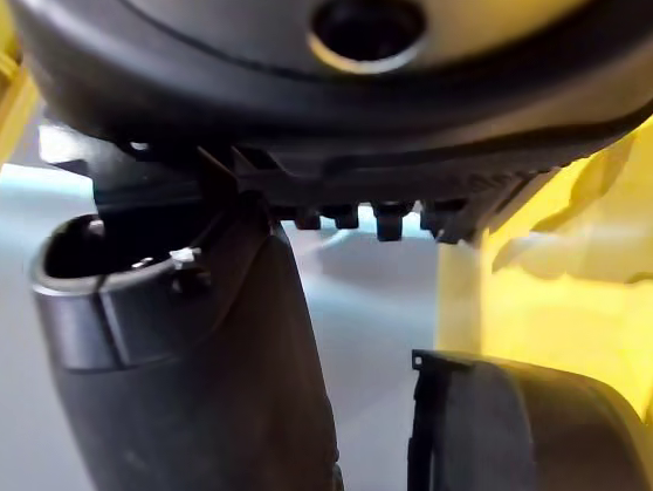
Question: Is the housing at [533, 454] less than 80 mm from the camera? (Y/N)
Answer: N

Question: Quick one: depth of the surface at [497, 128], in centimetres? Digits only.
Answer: 5.9

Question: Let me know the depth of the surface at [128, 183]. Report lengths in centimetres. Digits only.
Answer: 6.7

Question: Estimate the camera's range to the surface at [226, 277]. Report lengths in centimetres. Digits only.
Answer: 5.7

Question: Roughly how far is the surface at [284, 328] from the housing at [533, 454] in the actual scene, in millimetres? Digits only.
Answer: 88

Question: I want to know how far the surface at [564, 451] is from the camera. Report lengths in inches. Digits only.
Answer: 3.8

